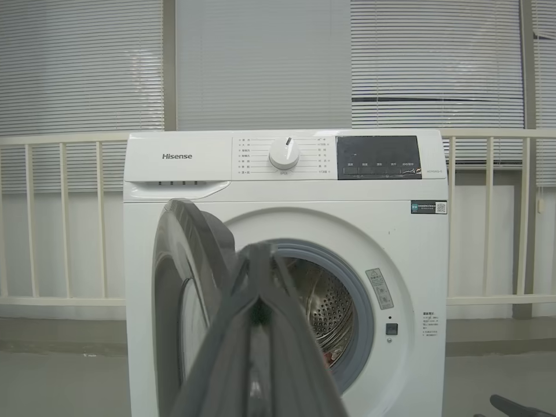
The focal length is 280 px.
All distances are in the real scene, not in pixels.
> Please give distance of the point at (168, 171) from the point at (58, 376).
1.20 meters.
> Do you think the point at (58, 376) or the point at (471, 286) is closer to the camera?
The point at (58, 376).
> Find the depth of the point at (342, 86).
1.54 meters.
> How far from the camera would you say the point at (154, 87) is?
1.52 meters.
